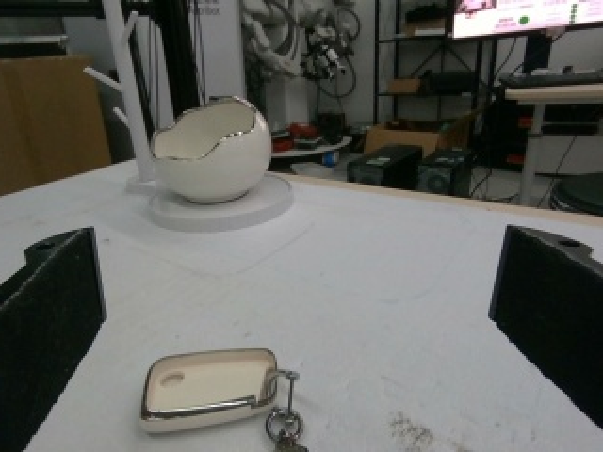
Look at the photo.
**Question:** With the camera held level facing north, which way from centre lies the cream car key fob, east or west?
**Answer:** west

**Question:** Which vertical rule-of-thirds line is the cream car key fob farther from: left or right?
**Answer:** right

